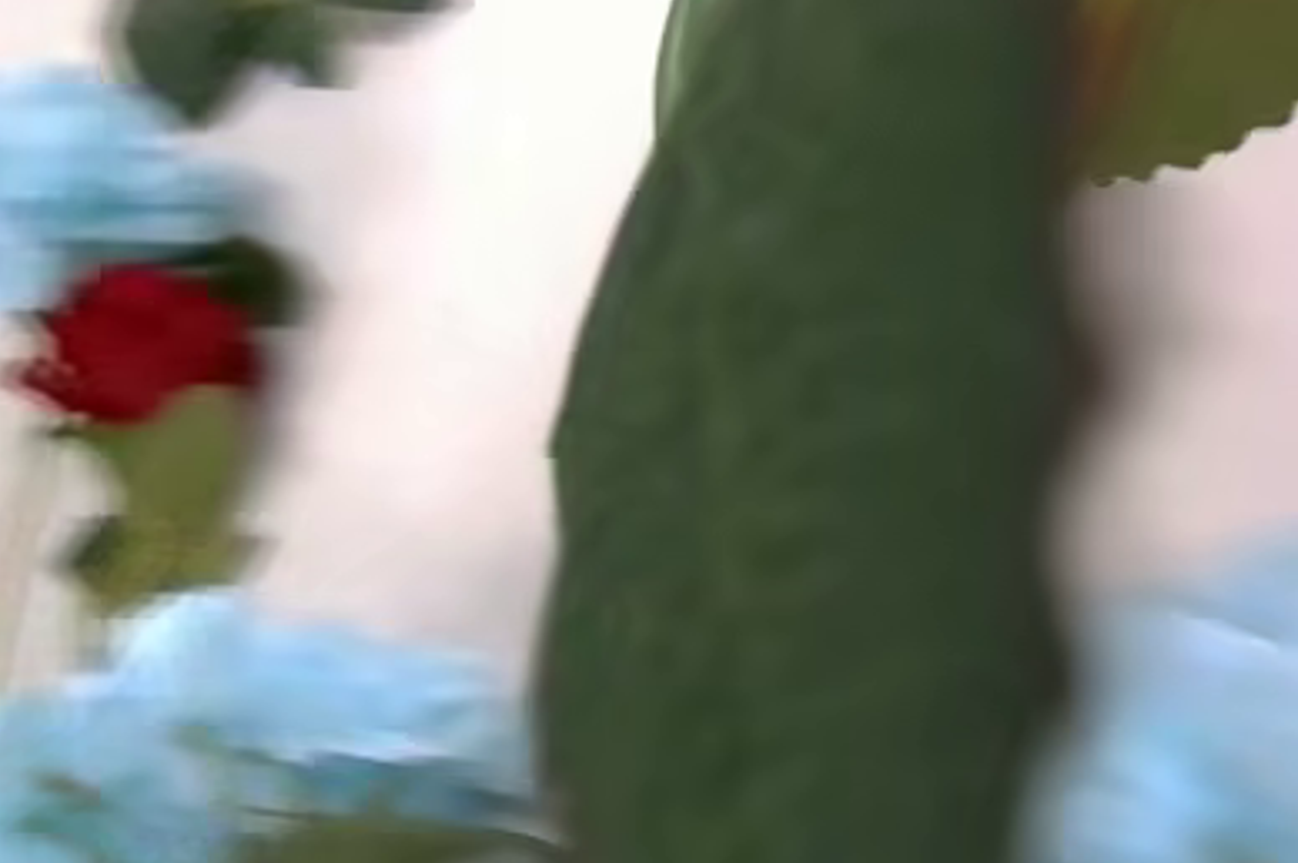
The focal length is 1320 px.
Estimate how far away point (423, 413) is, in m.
0.439
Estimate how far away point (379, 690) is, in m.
0.340
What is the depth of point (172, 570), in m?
0.469
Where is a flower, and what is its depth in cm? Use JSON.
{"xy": [112, 346], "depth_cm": 45.4}
